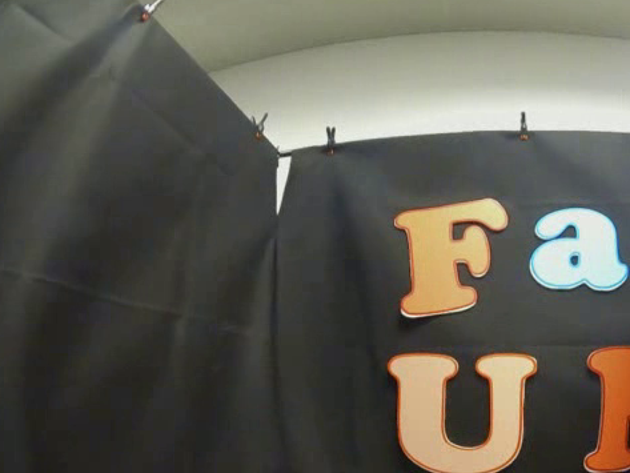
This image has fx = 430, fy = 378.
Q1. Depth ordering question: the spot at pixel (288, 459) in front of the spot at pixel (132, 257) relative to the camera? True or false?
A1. False.

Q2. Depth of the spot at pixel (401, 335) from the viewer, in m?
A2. 0.933 m or so.

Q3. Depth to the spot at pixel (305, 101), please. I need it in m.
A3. It's roughly 2.205 m from the lens.

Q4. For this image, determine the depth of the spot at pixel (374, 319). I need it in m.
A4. The camera is 0.984 m from the spot at pixel (374, 319).

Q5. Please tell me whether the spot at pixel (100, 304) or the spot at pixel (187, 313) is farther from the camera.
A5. The spot at pixel (187, 313) is the more distant one.

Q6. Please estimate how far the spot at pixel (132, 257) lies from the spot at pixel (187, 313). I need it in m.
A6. It comes to 0.172 m.

